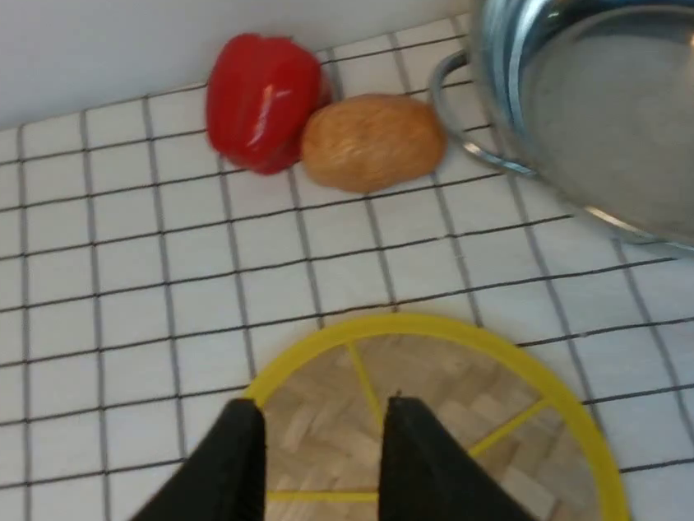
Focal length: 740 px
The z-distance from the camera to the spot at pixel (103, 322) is 47.5 centimeters.
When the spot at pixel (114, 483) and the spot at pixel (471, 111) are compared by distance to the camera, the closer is the spot at pixel (114, 483).
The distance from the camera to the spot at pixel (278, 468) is 40.8 centimeters.
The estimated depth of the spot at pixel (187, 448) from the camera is 43.7 centimeters.
